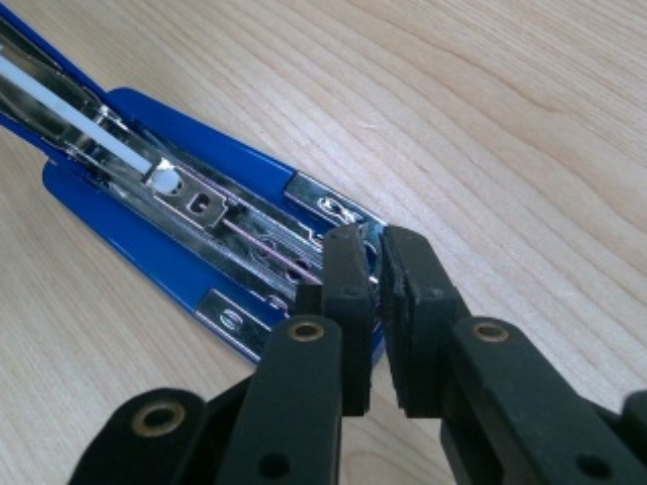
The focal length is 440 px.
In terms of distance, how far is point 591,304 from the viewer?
0.127m

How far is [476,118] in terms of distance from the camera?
0.502 ft

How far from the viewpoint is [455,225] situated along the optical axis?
0.463 feet

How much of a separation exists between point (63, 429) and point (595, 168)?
188 millimetres

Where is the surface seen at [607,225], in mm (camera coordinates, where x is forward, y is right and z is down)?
(134, 89, -5)

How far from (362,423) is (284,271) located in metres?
0.049

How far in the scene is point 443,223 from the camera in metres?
0.142

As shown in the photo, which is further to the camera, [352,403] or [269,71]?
[269,71]

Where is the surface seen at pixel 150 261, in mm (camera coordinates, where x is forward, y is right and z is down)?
(141, -55, 6)

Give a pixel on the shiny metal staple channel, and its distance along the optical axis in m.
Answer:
(203, 213), 0.140 m

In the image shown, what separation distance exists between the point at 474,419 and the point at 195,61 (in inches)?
6.67

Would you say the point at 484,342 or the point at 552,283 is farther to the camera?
the point at 552,283

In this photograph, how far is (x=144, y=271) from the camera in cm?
14.1

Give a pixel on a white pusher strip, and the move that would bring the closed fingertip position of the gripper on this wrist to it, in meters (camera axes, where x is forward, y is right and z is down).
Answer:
(61, 108), offset (0.025, -0.093, -0.048)

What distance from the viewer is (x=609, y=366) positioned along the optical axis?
0.397 feet

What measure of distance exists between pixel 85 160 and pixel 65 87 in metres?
0.023

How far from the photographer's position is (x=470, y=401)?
0.061 m

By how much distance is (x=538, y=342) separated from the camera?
0.413 feet

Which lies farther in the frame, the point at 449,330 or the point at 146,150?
the point at 146,150
